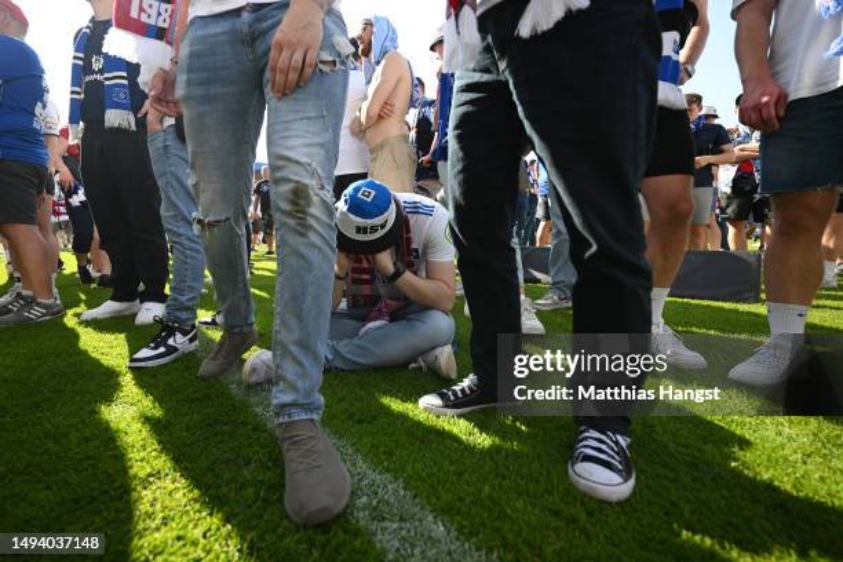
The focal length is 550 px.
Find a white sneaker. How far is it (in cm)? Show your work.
Location: (769, 361)
Edge pixels: (736, 382), (802, 336)
Size in pixels = sqrt((802 - 736)**2 + (382 - 336)**2) = 80 px
Physical size ~ 27.8 cm
Distance = focal length * physical size / size in pixels = 550 * 27.8 / 80 = 191.1 cm
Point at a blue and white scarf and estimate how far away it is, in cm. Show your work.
Location: (112, 87)
Edge pixels: (79, 35), (119, 128)
Size in pixels = sqrt((119 - 79)**2 + (128 - 35)**2) = 101 px
Physical size ~ 49.8 cm
Distance = focal length * physical size / size in pixels = 550 * 49.8 / 101 = 271.2 cm
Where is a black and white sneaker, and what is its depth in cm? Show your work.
Location: (456, 398)
Edge pixels: (419, 405), (496, 402)
Size in pixels = sqrt((496 - 419)**2 + (405 - 402)**2) = 77 px
Physical size ~ 23.5 cm
Distance = focal length * physical size / size in pixels = 550 * 23.5 / 77 = 167.9 cm
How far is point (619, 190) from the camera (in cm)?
130.8
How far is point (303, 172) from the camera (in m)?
1.300
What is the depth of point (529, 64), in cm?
135.5
